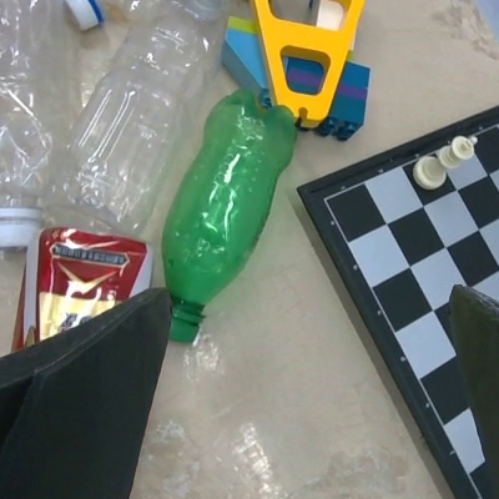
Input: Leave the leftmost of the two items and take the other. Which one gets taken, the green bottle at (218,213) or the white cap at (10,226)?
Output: The green bottle.
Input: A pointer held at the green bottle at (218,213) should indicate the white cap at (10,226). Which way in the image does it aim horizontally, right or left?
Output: Left.
